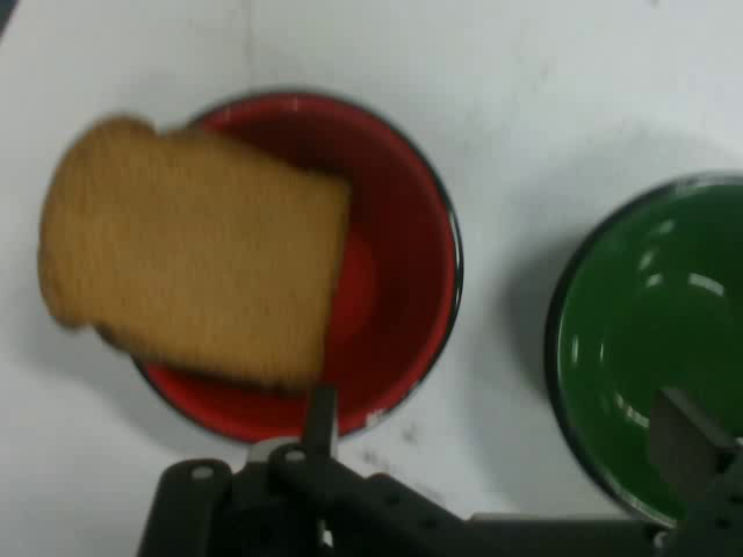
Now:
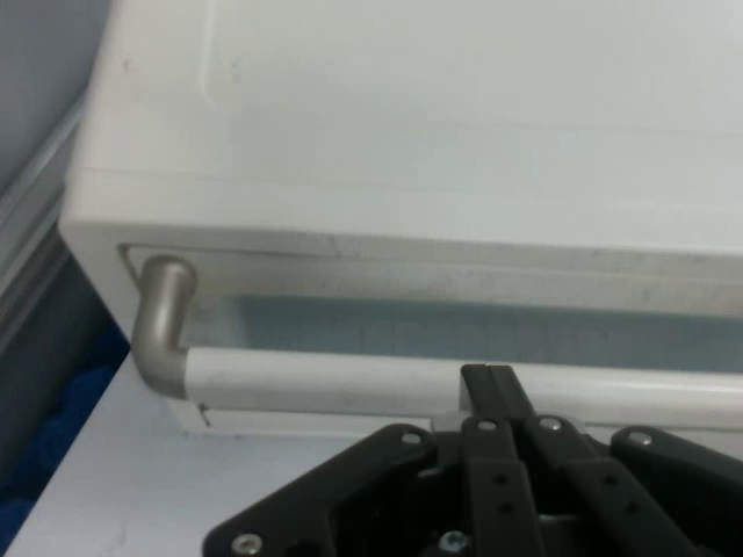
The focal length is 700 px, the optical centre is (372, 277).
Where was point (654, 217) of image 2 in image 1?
out of view
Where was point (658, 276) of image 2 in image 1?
out of view
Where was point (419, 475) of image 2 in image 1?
moved
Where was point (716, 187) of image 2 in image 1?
out of view
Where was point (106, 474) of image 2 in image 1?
out of view
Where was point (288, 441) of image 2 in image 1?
out of view
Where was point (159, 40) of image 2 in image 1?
out of view
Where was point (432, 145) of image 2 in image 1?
out of view
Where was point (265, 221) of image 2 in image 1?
out of view
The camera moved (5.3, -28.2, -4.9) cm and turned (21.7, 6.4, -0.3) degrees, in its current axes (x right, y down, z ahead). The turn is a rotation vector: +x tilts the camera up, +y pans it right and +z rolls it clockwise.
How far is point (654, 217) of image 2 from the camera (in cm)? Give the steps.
In image 1: out of view, so can't triangulate
Depth ≈ 26.0 cm
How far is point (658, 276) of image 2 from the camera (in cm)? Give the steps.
In image 1: out of view, so can't triangulate
Depth ≈ 27.0 cm
